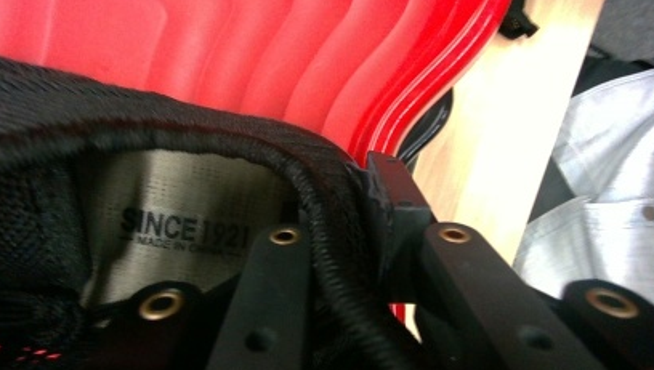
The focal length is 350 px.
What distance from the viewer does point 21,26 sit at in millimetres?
130

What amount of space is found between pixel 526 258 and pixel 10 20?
56.3 centimetres

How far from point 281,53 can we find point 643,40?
115.4cm

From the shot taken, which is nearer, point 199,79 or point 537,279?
point 199,79

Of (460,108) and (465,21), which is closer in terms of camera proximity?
(465,21)

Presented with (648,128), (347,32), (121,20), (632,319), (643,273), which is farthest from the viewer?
(648,128)

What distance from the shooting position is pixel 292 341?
0.175ft

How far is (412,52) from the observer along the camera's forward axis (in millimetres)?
165

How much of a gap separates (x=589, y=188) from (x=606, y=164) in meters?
0.036

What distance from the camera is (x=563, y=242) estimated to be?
470mm

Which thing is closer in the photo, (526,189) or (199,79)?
(199,79)

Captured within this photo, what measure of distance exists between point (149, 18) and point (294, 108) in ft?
0.225

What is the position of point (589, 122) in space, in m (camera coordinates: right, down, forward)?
(0.353, -0.084, 0.467)

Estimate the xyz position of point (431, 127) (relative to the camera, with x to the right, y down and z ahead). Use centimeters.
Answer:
(10.8, -5.9, 36.0)

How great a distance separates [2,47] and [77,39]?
2.5 centimetres

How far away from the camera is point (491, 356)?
51mm

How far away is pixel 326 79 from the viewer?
0.535 feet

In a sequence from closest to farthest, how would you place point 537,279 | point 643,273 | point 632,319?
1. point 632,319
2. point 643,273
3. point 537,279

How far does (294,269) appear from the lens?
0.234 feet

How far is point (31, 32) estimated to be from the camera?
131 mm

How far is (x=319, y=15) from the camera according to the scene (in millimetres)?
158

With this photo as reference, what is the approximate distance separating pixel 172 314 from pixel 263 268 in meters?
0.019

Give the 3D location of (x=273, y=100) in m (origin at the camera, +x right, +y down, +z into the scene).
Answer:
(-0.025, -0.039, 0.160)
